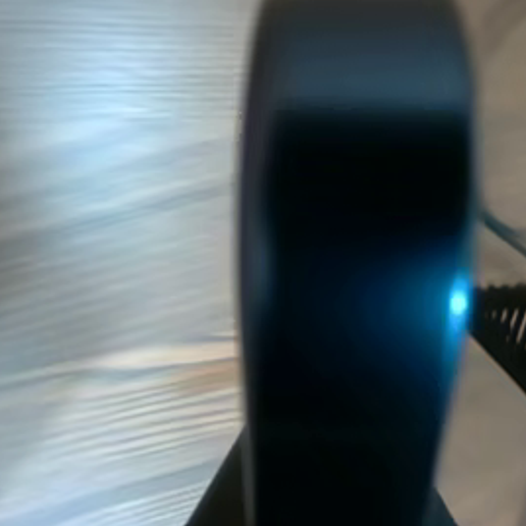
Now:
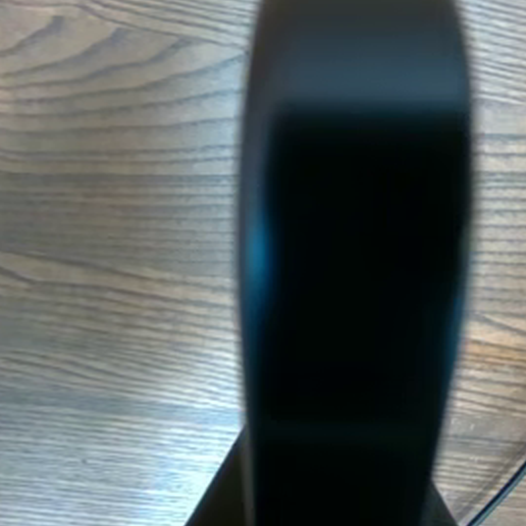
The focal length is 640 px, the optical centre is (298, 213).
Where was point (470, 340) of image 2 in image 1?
[203, 363]
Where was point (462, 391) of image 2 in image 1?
[210, 415]
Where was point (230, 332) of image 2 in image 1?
out of view
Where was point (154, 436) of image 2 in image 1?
out of view
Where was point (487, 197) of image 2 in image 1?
[178, 217]
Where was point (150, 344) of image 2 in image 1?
out of view
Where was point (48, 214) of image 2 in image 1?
out of view
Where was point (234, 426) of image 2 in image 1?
out of view
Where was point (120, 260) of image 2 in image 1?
out of view
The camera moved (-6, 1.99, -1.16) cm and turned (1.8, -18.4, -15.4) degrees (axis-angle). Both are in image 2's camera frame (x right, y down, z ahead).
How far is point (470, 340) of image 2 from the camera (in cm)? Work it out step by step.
In image 1: (203, 363)
Lens distortion: small
Corrected for the turn = (203, 363) rotated by (-1.8, 18.4, 15.4) degrees = (368, 380)
Parallax in x = 368 - 470 = -102 px
Pixels from centre = 368 - 298 = 70 px
Depth = (focal length × move right - pixels from centre × move ahead) / parallax = (640 × (-6) - 70 × (-1.16)) / (-102) = (-3840 - (-81.2)) / (-102) = -3758.8 / (-102) = 36.9 cm
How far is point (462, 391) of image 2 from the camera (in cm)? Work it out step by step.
In image 1: (210, 415)
Lens distortion: small
Corrected for the turn = (210, 415) rotated by (-1.8, 18.4, 15.4) degrees = (361, 433)
Parallax in x = 361 - 462 = -101 px
Pixels from centre = 361 - 298 = 63 px
Depth = (focal length × move right - pixels from centre × move ahead) / parallax = (640 × (-6) - 63 × (-1.16)) / (-101) = (-3840 - (-73.08)) / (-101) = -3766.92 / (-101) = 37.3 cm
